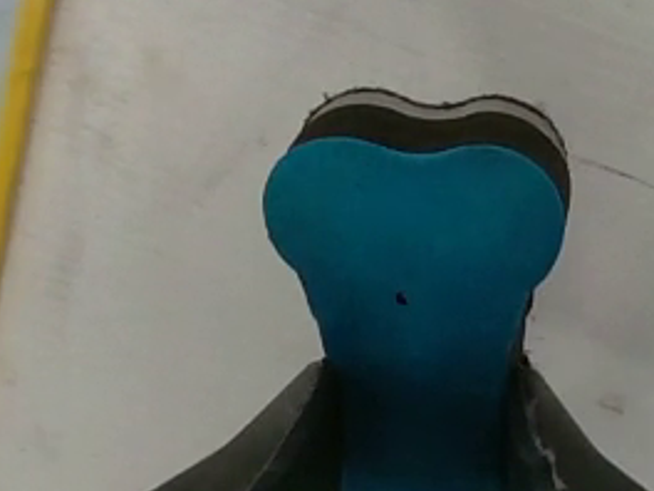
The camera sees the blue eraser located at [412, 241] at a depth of 12 cm.
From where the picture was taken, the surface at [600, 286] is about 21 cm away.
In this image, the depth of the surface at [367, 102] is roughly 13 cm.
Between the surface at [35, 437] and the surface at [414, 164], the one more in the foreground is the surface at [414, 164].
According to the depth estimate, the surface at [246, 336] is 24 cm from the camera.
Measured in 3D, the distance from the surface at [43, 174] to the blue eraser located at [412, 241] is 15 cm.
